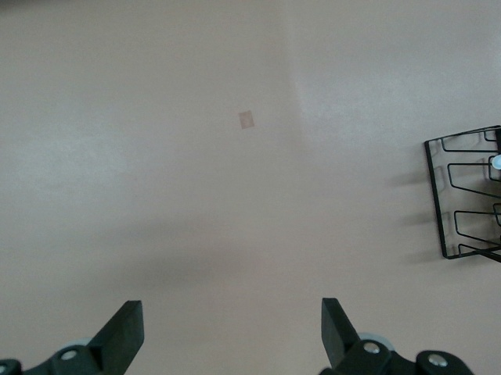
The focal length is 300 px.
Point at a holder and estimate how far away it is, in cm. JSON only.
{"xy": [470, 196], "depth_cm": 55.5}
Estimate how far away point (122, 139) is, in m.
0.563
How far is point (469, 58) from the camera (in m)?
0.533
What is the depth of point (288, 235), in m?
0.572
